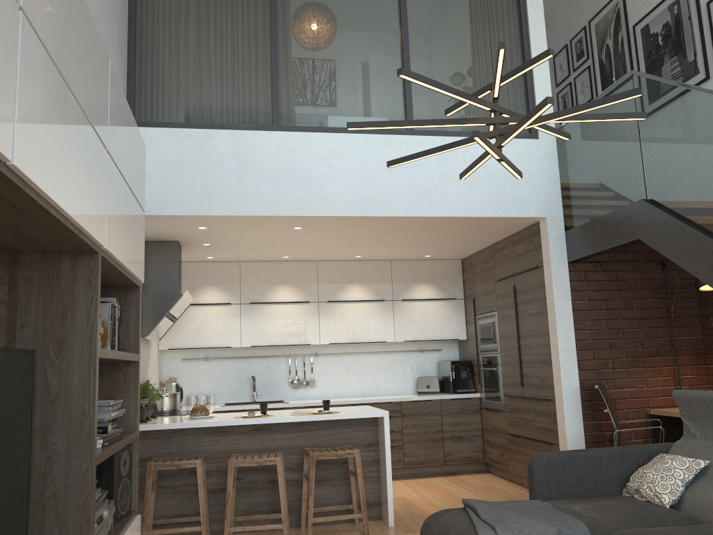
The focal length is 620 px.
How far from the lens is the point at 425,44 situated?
17.7 ft

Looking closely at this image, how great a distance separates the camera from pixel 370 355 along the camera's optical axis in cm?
726

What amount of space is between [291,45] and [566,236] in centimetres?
284

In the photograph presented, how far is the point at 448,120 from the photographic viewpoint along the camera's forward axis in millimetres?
2452

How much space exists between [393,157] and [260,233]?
4.46ft

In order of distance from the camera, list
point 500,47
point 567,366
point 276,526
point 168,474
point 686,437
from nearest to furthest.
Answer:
point 500,47
point 686,437
point 276,526
point 168,474
point 567,366

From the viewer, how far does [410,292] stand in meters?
7.14

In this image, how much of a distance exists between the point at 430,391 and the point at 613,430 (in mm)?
2381

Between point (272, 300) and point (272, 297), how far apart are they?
0.04m

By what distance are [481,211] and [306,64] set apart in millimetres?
1917

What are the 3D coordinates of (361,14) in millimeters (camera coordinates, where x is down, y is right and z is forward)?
(-2191, 45, 5345)

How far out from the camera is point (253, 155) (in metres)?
4.91

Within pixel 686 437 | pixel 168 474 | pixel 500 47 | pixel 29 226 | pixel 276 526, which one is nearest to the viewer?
pixel 29 226

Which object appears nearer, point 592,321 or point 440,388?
point 592,321

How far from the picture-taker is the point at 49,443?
7.25ft

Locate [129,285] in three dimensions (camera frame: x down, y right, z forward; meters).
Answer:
(0.10, -1.20, 3.25)

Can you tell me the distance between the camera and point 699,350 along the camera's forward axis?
17.6 ft

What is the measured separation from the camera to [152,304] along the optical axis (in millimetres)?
5357

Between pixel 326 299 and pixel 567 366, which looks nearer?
pixel 567 366

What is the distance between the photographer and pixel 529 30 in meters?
5.58

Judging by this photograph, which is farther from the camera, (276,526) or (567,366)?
(567,366)

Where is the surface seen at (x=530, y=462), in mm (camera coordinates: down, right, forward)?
(1144, 1025, 3629)

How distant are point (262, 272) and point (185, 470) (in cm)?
267
